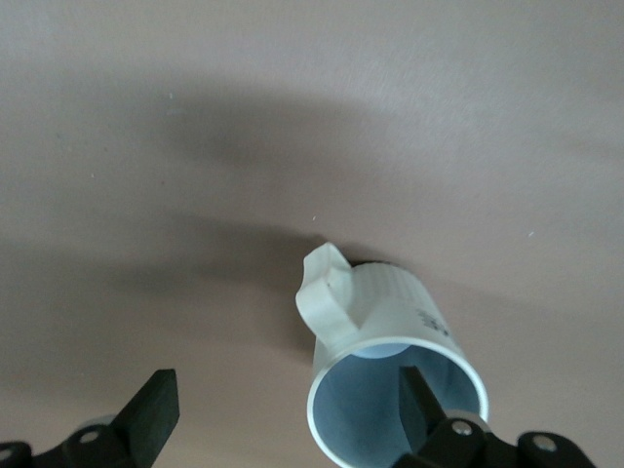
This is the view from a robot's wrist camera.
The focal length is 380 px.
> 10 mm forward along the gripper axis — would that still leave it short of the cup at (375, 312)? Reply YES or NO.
YES
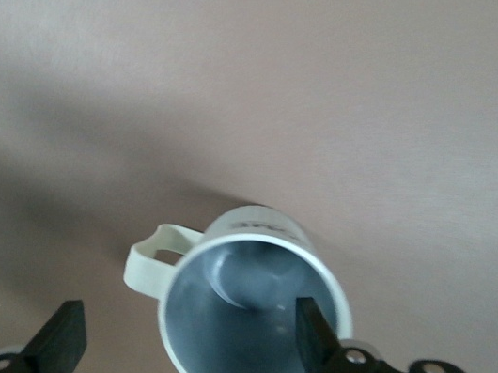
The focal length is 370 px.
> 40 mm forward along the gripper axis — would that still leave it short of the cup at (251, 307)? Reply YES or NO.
YES
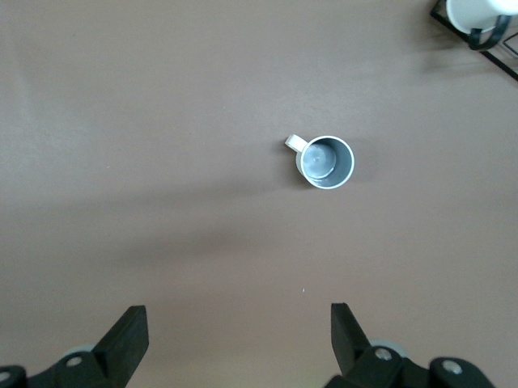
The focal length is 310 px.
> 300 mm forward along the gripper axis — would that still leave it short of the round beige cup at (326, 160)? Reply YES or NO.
YES
